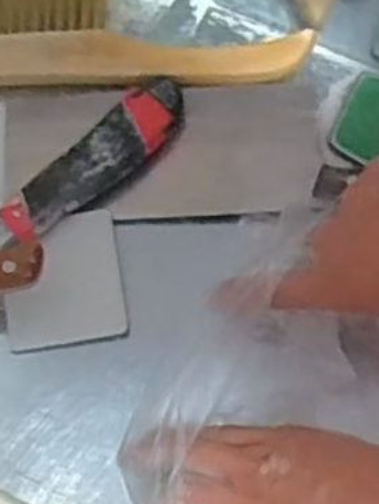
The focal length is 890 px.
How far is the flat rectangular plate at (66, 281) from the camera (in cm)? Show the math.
Opposite edges: (74, 215), (94, 341)
Actual span ≈ 8.1 cm
Apparent span = √((94 − 74)² + (341 − 215)²) = 128 px
Distance = focal length × actual span / apparent span = 890 × 8.1 / 128 = 56.3 cm
